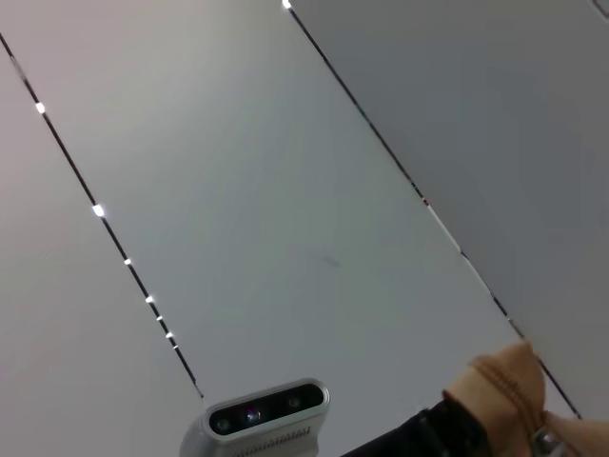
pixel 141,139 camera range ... 31.9 in
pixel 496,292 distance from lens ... 32.2 in
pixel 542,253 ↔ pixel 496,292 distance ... 5.9 in
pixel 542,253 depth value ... 26.8 in
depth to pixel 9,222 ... 30.3 in
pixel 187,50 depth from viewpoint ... 33.2 in
